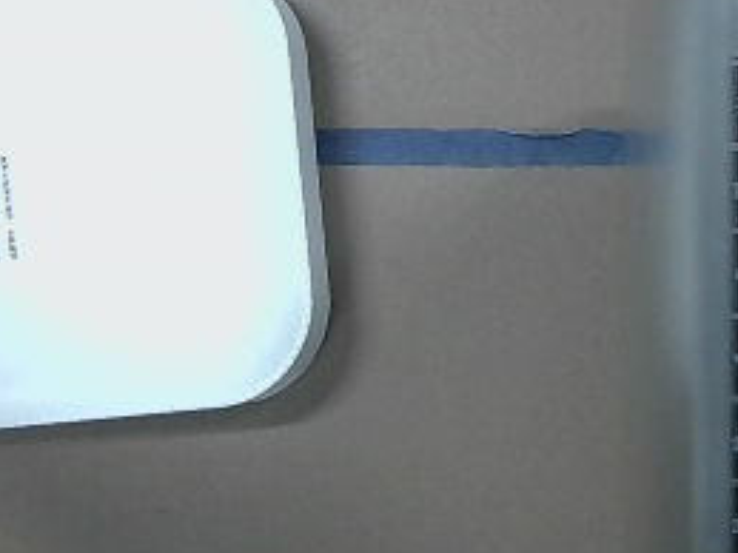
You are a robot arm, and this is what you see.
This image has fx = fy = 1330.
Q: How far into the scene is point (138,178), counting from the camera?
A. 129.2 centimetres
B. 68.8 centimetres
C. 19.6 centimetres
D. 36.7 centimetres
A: D
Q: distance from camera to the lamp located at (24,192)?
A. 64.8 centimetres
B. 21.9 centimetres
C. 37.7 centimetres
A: C
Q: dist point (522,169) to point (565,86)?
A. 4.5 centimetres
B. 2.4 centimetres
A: B
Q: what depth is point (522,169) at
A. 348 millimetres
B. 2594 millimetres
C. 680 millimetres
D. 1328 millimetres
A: A
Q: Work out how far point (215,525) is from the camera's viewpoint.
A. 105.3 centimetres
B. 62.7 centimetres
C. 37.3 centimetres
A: C
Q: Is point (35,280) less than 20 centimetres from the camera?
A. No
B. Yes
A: A
